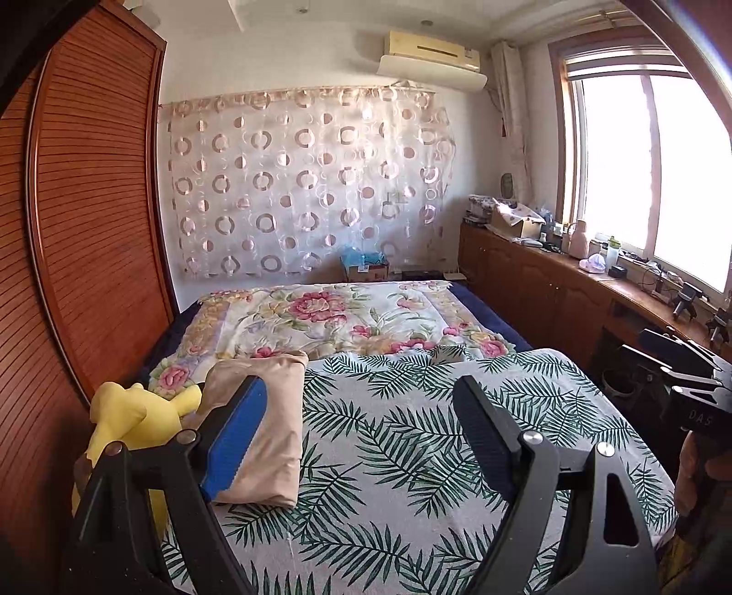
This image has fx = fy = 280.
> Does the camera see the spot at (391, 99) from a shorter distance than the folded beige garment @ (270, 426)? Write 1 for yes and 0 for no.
0
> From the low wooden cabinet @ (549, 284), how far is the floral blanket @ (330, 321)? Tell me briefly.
Roughly 1.20 m in a straight line.
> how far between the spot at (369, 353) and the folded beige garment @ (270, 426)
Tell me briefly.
0.63 m or so.
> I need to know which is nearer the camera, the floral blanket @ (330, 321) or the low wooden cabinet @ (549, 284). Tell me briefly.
I'd say the floral blanket.
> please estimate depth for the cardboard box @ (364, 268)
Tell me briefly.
About 1.92 m.
